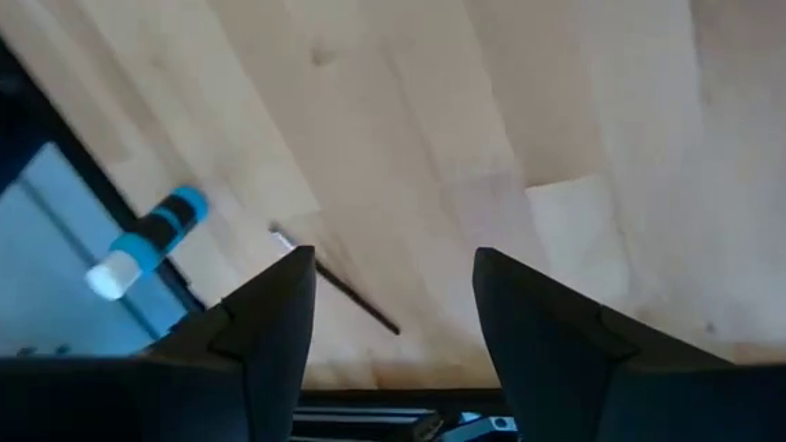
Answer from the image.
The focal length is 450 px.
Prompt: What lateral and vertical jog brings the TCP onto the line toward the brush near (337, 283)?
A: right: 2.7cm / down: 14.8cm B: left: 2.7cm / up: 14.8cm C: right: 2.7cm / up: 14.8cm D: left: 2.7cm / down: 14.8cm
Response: D

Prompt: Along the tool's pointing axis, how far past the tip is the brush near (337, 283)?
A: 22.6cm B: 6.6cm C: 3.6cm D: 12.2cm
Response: A

